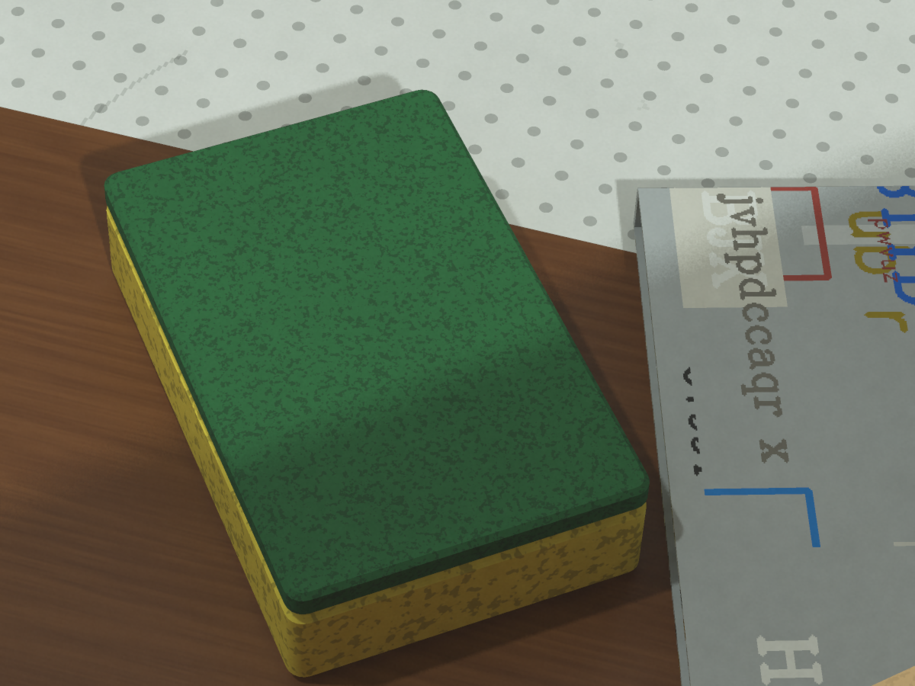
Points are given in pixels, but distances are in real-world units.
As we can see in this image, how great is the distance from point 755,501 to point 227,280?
0.341ft

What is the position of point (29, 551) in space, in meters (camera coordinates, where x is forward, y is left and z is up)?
(0.527, 0.077, -0.038)

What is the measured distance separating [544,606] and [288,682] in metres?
0.048

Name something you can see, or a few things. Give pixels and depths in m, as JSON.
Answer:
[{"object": "sponge", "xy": [372, 380], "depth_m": 0.520}]

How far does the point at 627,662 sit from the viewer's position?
1.691 feet

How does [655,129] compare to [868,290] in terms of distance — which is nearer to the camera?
[868,290]

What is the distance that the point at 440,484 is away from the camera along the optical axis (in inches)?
19.91

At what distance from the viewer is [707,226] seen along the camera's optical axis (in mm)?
566

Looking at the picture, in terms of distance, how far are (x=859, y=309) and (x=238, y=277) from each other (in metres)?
0.118

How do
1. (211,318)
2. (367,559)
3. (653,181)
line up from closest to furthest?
(367,559), (211,318), (653,181)

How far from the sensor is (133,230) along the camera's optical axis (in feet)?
1.773

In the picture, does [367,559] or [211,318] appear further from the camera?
[211,318]

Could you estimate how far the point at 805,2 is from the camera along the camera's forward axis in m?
0.623

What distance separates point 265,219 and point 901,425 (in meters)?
0.124

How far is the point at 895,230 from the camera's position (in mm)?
567

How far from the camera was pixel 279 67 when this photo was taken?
1.987 ft

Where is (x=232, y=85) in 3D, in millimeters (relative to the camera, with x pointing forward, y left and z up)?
(602, 46, 53)

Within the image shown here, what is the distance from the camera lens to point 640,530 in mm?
517
